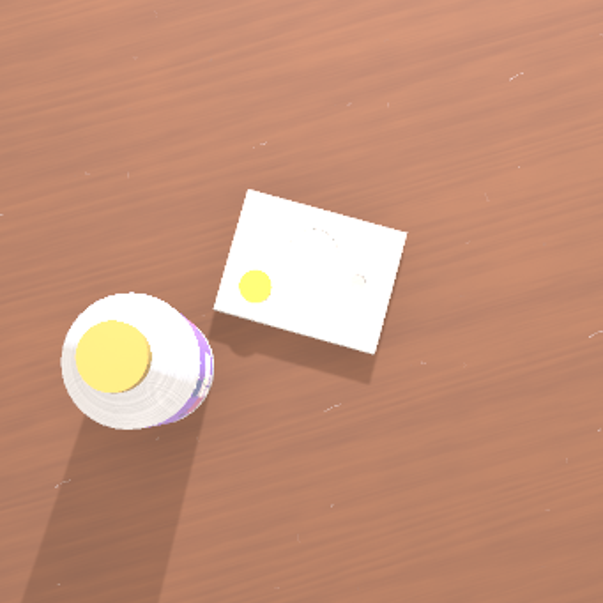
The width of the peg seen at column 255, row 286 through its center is 18 millimeters.
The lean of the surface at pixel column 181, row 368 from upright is 29°.
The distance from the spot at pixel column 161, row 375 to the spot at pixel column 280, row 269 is 149 millimeters.
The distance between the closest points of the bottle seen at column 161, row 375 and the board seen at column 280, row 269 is 14 millimeters.
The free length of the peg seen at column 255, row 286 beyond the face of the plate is 8 millimeters.
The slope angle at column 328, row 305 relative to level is 0°.
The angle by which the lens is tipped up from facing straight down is 5°.
